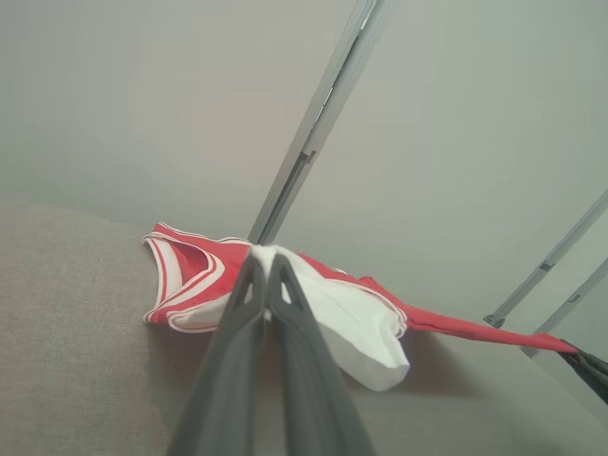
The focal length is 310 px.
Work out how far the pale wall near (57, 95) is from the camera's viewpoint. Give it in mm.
about 508 mm
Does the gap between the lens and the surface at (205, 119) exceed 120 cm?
no
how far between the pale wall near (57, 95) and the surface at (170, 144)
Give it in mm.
about 205 mm
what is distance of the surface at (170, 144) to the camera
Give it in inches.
about 24.0 in
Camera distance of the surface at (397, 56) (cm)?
about 67.4 cm
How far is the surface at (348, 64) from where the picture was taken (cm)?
about 65.9 cm
